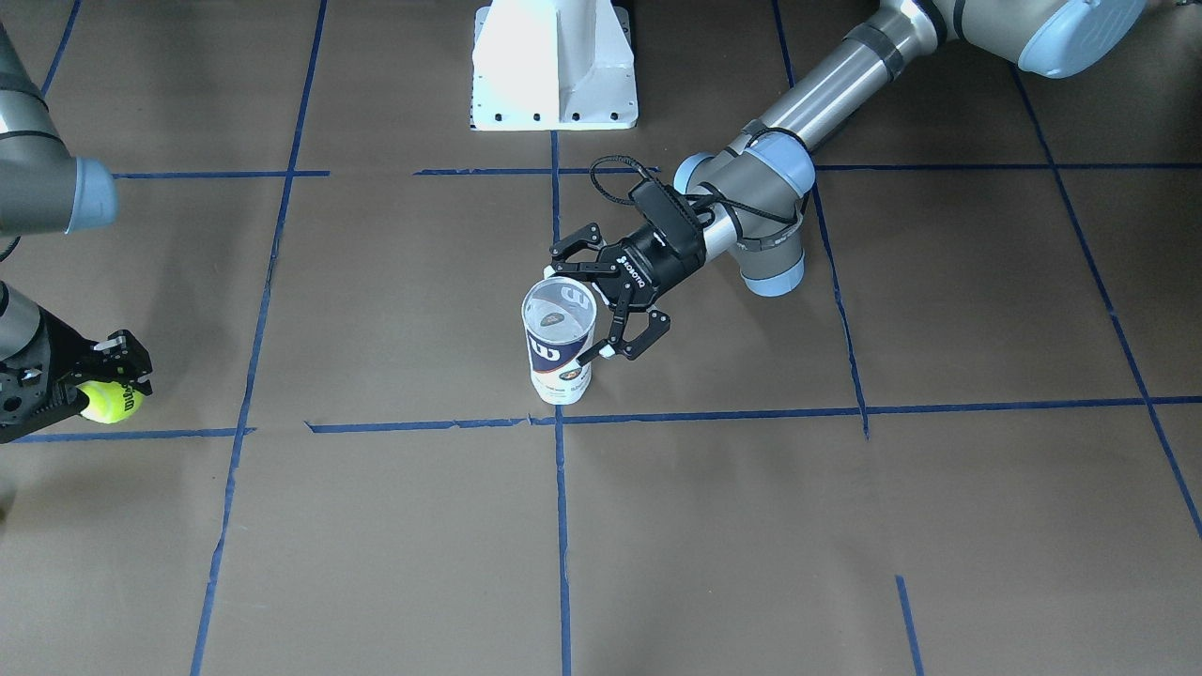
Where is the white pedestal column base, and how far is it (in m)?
(538, 65), 0.998 m
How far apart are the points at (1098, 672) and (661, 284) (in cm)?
67.7
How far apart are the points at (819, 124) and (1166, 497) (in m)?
0.652
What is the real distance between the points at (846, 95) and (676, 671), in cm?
71.0
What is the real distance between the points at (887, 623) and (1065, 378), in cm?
43.5
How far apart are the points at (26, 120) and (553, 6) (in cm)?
61.6
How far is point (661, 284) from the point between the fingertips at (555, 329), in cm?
12.1
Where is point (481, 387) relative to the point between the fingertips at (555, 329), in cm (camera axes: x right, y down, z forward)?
-10.9, 7.3, 16.0
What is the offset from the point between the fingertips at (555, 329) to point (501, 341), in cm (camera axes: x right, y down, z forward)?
-8.6, 1.2, 18.9
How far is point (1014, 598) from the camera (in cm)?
77.3
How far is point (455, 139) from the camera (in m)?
1.013
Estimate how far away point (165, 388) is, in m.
0.827
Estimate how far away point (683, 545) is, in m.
0.779
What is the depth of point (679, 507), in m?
0.796
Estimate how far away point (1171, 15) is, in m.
1.193
